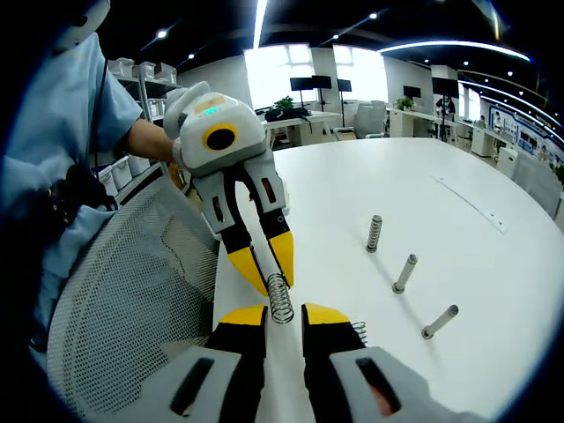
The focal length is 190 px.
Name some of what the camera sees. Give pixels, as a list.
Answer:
- mesh chair [133, 292]

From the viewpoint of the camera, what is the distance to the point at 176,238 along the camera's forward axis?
0.289 metres

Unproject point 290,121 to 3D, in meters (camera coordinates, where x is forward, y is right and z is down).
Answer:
(1.964, 0.053, -1.126)

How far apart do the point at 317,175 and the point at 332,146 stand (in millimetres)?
305

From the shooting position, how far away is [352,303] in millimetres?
196

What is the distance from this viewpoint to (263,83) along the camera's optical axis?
363.6cm

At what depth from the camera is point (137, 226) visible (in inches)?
8.39

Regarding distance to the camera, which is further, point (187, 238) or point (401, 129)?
point (401, 129)

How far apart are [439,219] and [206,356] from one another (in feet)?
1.330

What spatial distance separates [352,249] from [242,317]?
0.220 meters

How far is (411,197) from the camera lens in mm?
350

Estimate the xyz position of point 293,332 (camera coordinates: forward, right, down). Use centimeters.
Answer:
(17.9, 0.8, 12.8)

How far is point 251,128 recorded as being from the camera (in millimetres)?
137

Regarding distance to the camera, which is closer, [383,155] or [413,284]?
[413,284]

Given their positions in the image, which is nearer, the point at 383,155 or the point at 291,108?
the point at 383,155

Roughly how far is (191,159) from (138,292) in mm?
193

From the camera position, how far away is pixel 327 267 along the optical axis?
248 millimetres

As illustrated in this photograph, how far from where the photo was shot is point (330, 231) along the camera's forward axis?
30.9 cm
